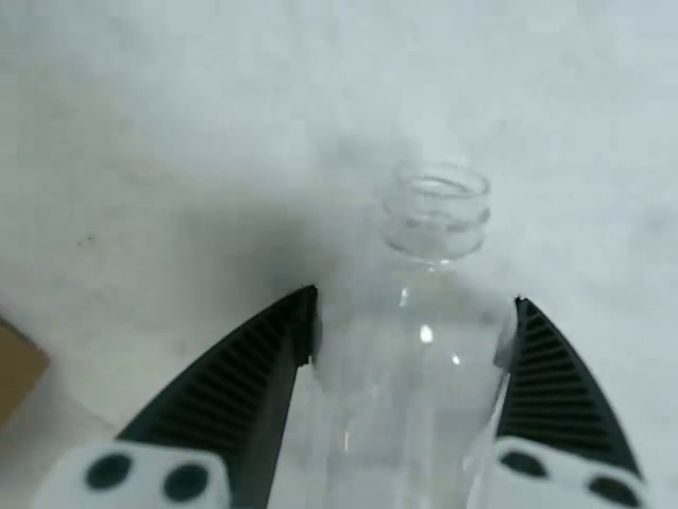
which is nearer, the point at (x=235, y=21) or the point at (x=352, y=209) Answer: In the comparison between the point at (x=235, y=21) and the point at (x=352, y=209), the closer to the camera is the point at (x=235, y=21).
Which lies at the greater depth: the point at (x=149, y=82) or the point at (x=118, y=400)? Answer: In terms of distance to the camera, between the point at (x=149, y=82) and the point at (x=118, y=400) the larger belongs to the point at (x=118, y=400).
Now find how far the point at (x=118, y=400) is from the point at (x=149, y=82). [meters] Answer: The point at (x=149, y=82) and the point at (x=118, y=400) sit about 0.104 m from each other.
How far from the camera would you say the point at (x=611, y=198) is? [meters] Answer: Looking through the camera, the point at (x=611, y=198) is about 0.124 m away.
